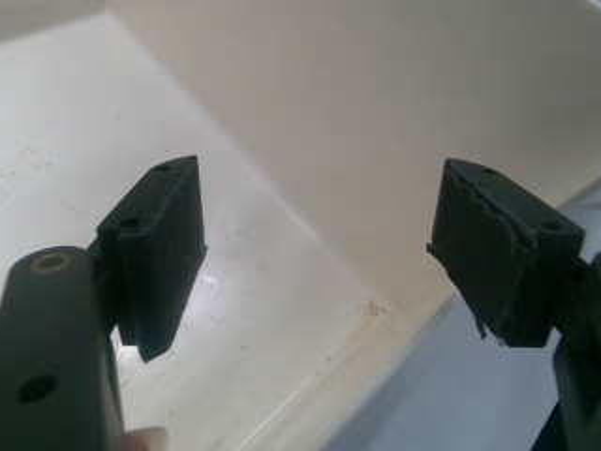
Looking through the camera, the box floor at [36, 170] is about 18.9 cm away.
From the lens, the point at [297, 260] is about 19.4 cm away.
From the camera, the point at [254, 235] is more distant than the point at [506, 98] by 8.8 cm.
Taking depth into account, the box floor at [36, 170] and the point at [297, 260] are 13.0 cm apart.
In this image, the depth of the point at [553, 123] is roughly 10.2 cm.
The 3D distance between the point at [506, 98] and the point at [209, 230] comes to 13.4 cm.
For the point at [248, 123] versus the point at [23, 250], the deeper object is the point at [248, 123].
